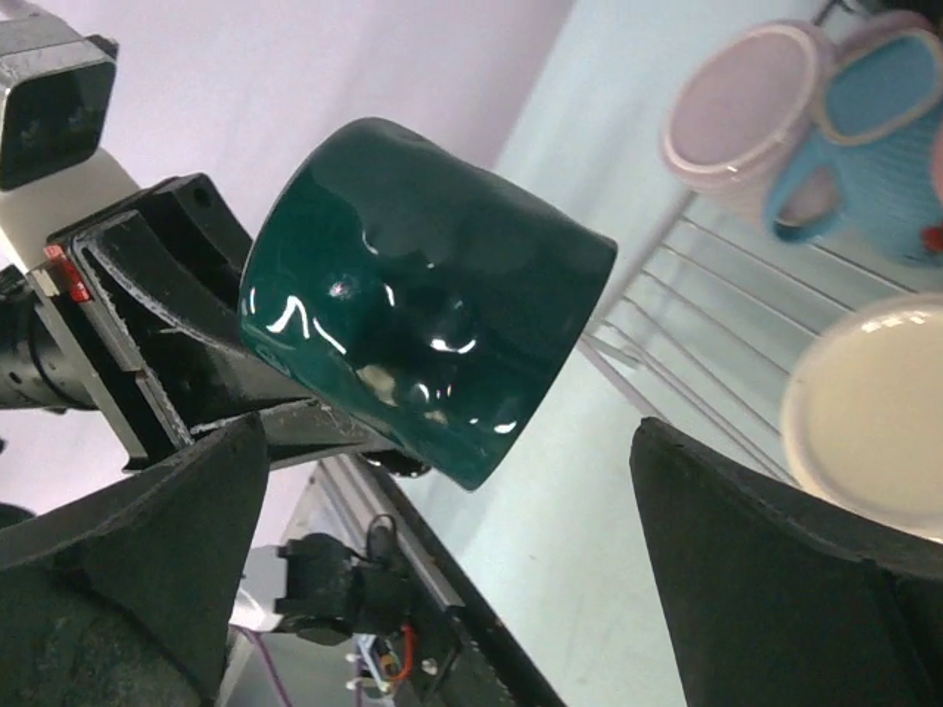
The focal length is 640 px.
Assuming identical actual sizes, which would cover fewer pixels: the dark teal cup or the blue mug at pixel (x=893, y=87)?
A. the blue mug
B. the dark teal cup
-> A. the blue mug
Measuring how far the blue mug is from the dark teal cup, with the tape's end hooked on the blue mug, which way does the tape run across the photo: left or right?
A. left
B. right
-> A. left
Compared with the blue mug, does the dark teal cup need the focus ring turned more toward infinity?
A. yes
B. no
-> B. no
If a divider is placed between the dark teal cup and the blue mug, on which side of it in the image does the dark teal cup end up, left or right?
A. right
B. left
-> B. left
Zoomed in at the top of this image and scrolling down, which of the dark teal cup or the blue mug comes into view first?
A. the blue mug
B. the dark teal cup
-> A. the blue mug
